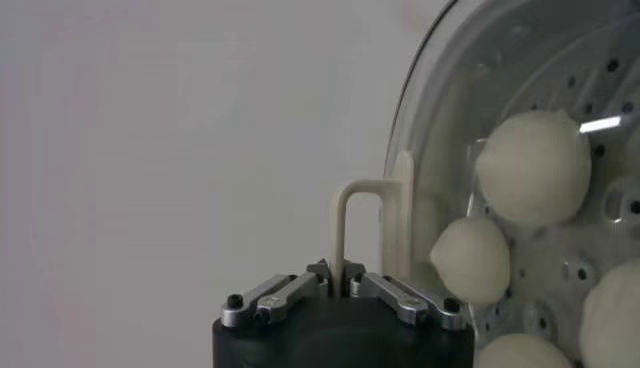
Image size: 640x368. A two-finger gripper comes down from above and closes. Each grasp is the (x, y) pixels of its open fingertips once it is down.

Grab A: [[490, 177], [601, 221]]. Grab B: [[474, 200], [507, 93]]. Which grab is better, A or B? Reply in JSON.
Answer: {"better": "A", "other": "misses"}

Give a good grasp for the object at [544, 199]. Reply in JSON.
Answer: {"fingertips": [[517, 115], [608, 206]]}

